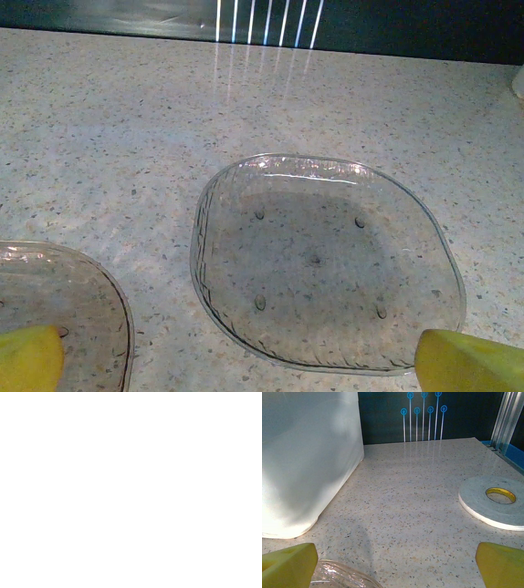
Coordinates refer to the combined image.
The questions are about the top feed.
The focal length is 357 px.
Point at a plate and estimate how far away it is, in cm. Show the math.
Location: (323, 260)
Edge pixels: (190, 251), (461, 278)
Apparent span = sqrt((461 - 190)**2 + (278 - 251)**2) = 272 px
Actual span ~ 16.3 cm
Depth = focal length * actual span / apparent span = 357 * 16.3 / 272 = 21.4 cm
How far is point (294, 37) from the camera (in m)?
0.40
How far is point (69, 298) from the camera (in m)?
0.18
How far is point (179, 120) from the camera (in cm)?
29.5
